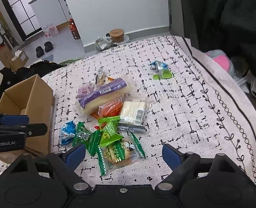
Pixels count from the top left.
Question: What distance separates the blue pack near [67, 131] from the white pack near [133, 111]?
[A] 238 mm [B] 384 mm [C] 619 mm [D] 147 mm
Answer: D

Question: Tell me the distance between the round cookie pack near [121, 152] and the purple cake roll near [103, 94].
[A] 268 mm [B] 178 mm [C] 119 mm [D] 79 mm
Answer: C

Question: distance camera the blue pack near [67, 131]
[A] 288 mm [B] 166 mm
Answer: A

Question: Checking: how far is the purple cake roll near [103, 94] from my camera right now?
[A] 286 mm [B] 143 mm
Answer: A

Question: Which one is closer to the lens, the round cookie pack near [121, 152] or the white pack near [133, 111], in this image?
[A] the round cookie pack [B] the white pack
Answer: A

Question: Is the point at [115, 88] or the point at [201, 72] the nearer one?
[A] the point at [115, 88] [B] the point at [201, 72]
Answer: A

Question: The point at [150, 33] is how far from the camera?
[A] 3828 mm [B] 1391 mm [C] 2308 mm
Answer: B

